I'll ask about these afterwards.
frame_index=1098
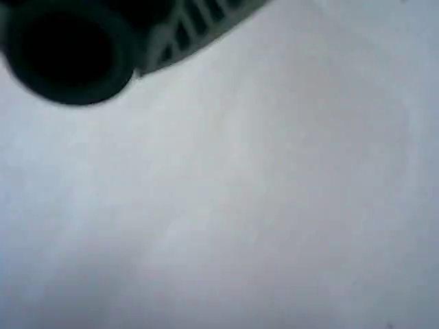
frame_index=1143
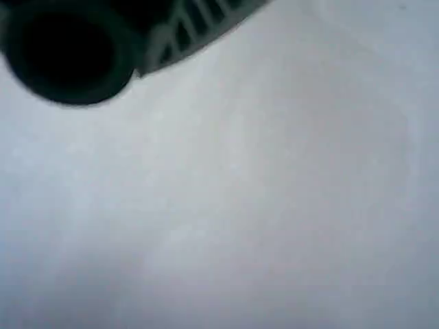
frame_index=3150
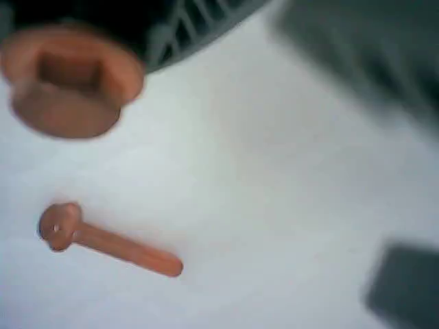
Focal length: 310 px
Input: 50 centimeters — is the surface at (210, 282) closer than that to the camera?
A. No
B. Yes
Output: B
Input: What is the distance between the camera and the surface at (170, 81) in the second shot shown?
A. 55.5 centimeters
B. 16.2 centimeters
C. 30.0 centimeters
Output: B
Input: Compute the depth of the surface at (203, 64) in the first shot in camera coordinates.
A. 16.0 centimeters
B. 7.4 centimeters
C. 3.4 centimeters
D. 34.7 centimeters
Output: A
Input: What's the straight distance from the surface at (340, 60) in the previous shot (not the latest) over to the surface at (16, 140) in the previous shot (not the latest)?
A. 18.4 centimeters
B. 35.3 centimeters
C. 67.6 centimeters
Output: A
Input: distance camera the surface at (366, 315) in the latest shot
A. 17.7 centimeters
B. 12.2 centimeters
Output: A
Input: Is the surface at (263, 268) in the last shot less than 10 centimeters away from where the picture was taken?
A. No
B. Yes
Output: A
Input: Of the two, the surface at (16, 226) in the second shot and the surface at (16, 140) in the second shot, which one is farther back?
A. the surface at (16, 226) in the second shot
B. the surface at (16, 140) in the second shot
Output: A
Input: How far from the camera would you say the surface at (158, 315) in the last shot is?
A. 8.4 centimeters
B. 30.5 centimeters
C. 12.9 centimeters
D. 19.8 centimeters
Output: D
